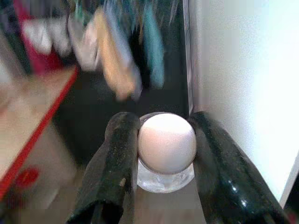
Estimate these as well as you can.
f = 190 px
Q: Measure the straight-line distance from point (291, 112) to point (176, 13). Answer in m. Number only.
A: 0.637
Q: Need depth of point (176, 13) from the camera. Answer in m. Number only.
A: 0.820
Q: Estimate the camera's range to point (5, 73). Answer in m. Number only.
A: 0.821
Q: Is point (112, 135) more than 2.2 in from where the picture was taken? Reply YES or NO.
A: YES
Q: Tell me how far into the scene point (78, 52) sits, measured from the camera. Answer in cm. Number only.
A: 72.5
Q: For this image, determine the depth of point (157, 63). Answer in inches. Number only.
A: 33.0
